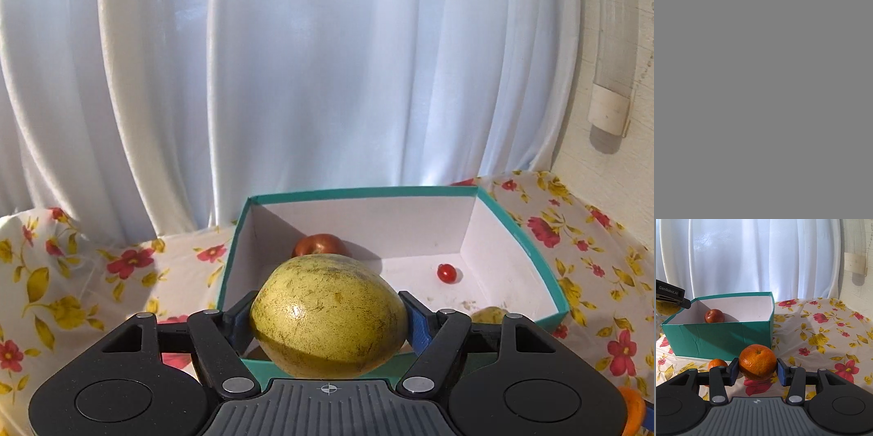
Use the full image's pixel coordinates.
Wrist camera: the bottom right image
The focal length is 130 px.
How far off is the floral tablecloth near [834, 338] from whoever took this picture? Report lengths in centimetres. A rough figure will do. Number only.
35
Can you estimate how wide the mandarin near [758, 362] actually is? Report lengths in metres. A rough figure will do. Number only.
0.04
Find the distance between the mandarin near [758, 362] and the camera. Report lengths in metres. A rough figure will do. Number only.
0.12
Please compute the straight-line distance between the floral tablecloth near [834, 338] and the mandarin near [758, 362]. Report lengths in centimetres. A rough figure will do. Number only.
33
